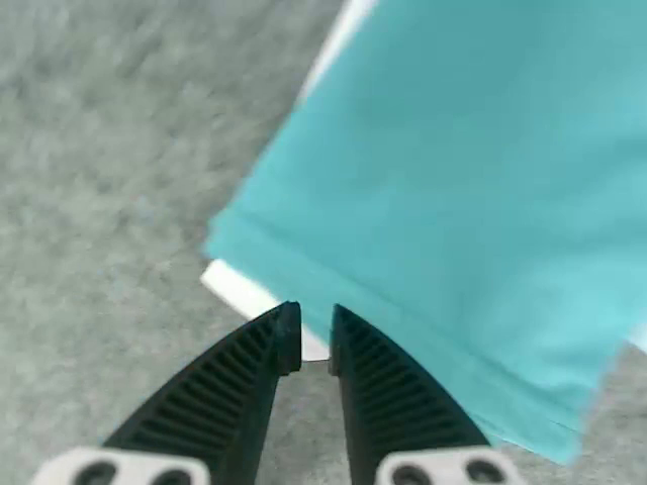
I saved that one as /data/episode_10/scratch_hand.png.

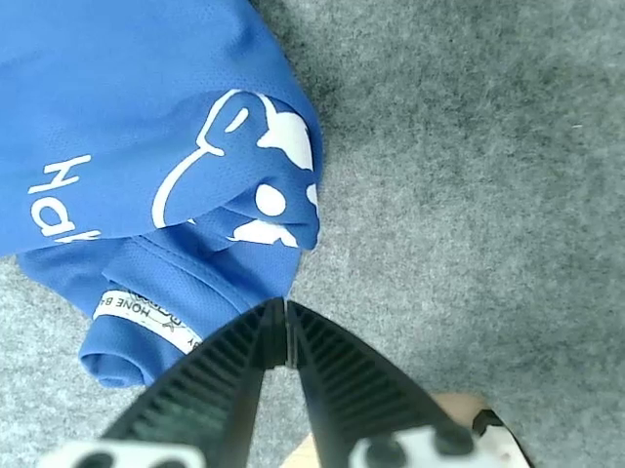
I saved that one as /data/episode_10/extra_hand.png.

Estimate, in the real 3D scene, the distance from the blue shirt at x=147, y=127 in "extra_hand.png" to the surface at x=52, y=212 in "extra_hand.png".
around 0.044m
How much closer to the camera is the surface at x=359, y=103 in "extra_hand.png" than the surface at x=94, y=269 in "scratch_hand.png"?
0.033m
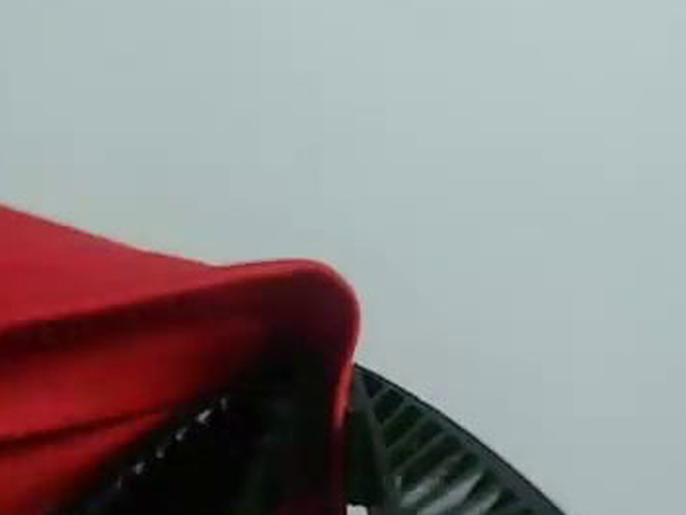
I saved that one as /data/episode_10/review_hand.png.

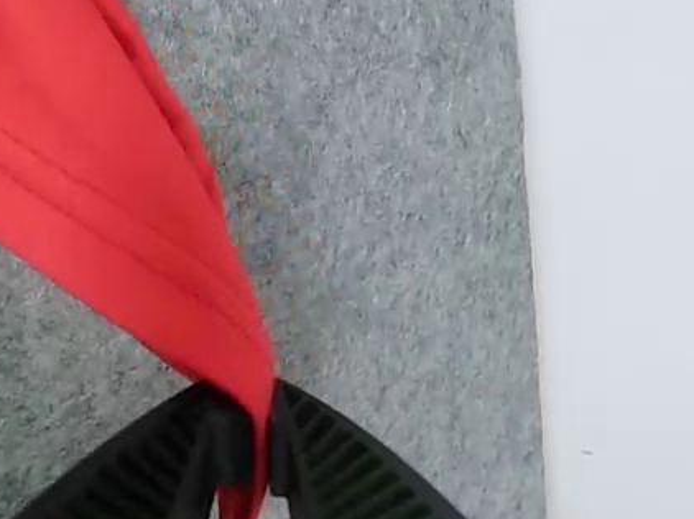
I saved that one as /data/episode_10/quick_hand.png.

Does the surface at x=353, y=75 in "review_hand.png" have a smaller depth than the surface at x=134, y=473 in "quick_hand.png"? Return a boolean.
false
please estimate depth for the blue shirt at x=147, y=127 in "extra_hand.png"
around 0.153m
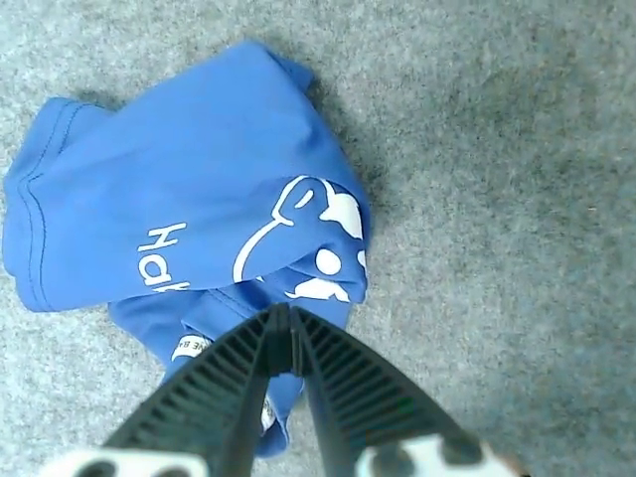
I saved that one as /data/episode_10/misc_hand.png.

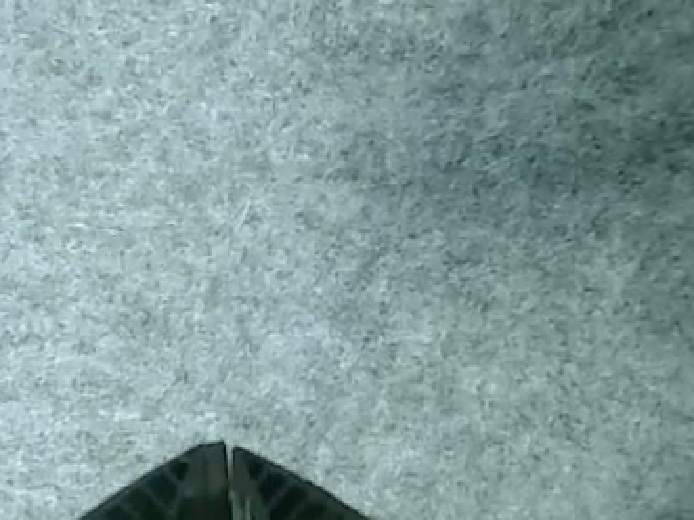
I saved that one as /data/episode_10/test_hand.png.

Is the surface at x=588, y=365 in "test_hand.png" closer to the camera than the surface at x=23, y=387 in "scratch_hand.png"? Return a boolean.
true
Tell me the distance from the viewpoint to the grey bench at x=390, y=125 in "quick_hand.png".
around 0.296m
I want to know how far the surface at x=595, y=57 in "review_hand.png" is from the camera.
around 0.345m
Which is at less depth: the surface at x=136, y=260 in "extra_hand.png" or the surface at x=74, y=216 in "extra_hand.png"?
the surface at x=74, y=216 in "extra_hand.png"
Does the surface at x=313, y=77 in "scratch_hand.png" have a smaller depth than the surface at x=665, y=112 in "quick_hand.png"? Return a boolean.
true
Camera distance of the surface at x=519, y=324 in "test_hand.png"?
around 0.200m
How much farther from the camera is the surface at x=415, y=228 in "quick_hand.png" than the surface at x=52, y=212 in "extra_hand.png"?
0.170m
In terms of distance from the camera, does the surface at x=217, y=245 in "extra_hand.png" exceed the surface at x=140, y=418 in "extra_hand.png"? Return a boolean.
true
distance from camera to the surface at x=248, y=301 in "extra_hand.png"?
around 0.192m
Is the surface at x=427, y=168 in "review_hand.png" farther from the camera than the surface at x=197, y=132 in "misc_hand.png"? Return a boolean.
true
